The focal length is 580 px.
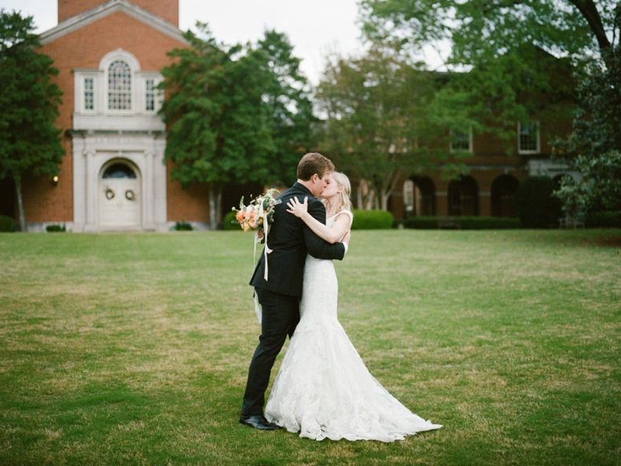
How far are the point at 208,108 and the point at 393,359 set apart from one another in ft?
79.7

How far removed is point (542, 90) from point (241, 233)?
16.0 metres

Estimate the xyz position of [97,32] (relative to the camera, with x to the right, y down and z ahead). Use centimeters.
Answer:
(-1140, -1068, 3073)

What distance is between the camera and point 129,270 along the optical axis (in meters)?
13.3

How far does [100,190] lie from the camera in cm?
3140

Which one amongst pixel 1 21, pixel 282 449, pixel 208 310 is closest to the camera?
pixel 282 449

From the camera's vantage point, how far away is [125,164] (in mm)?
31949

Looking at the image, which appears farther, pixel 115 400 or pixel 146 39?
pixel 146 39

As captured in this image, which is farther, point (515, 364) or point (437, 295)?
point (437, 295)

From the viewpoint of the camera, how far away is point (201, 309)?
358 inches

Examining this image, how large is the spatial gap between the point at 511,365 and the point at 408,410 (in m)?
1.96

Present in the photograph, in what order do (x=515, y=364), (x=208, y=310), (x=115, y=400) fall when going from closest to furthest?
1. (x=115, y=400)
2. (x=515, y=364)
3. (x=208, y=310)

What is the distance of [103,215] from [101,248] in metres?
15.1

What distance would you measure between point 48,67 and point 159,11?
8.85 meters

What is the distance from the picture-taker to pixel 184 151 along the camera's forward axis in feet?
97.1

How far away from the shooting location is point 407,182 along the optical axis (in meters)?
56.0

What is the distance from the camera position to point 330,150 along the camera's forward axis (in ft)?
99.2

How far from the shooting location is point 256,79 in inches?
1164

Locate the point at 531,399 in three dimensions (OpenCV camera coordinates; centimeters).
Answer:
(184, 138, 479)

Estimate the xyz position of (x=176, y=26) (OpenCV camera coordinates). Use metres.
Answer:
(-7.29, -11.22, 31.29)

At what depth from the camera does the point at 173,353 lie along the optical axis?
6.46 m

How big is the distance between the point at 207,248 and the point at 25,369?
1224cm

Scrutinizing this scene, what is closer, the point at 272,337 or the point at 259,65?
the point at 272,337
